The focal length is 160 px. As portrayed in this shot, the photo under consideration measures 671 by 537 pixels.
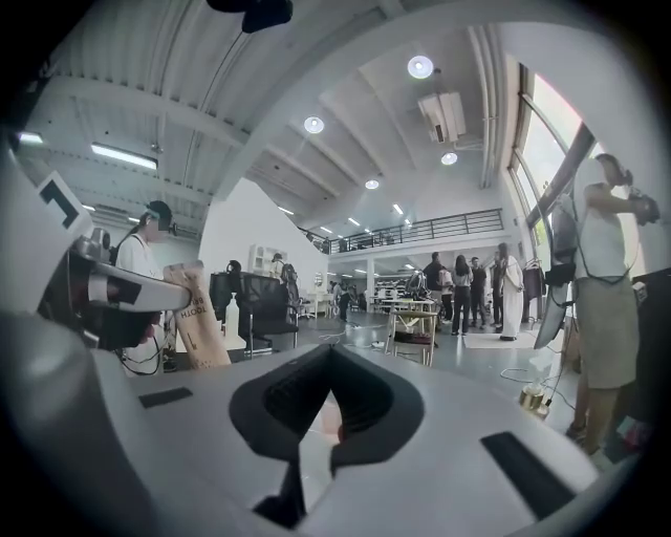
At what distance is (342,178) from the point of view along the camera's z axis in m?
6.850

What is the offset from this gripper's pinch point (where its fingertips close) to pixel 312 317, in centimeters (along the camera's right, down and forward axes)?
(-68.9, 154.8, 467.6)

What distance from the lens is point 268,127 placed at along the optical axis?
1.223 m

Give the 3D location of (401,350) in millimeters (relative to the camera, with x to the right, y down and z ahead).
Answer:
(968, 1249, 2071)

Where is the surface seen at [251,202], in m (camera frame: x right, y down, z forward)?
(-2.185, -1.641, 3.676)

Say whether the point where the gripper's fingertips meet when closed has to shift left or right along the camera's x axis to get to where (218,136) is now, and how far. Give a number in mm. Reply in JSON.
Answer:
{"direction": "left", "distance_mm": 1323}

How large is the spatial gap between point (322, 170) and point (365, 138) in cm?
237.3

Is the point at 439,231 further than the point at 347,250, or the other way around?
the point at 347,250

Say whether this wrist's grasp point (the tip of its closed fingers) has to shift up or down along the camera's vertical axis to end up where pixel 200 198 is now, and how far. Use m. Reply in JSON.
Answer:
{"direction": "up", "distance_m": 1.438}

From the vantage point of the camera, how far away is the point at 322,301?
16.917ft

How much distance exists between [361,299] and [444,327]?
12.082ft

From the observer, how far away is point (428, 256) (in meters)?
5.290

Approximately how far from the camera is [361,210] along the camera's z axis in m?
7.107

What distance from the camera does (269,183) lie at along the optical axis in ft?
21.959

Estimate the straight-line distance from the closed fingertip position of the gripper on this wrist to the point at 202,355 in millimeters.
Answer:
159

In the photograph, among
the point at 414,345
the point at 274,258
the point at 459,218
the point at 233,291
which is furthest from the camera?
the point at 459,218

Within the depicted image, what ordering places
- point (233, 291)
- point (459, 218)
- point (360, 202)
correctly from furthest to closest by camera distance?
point (360, 202) > point (459, 218) > point (233, 291)

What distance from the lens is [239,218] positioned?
336.1 cm

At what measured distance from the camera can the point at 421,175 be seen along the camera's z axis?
17.494 ft

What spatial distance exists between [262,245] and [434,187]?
246.90 inches

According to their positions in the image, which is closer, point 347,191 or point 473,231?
point 473,231

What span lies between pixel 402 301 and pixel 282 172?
7014 millimetres

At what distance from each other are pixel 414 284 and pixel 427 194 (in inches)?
197.62

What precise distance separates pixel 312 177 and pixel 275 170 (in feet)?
5.529

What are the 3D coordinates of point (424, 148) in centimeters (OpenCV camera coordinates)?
(311.0, -412.3, 435.9)

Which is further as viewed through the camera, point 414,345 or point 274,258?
point 274,258

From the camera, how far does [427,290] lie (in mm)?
2073
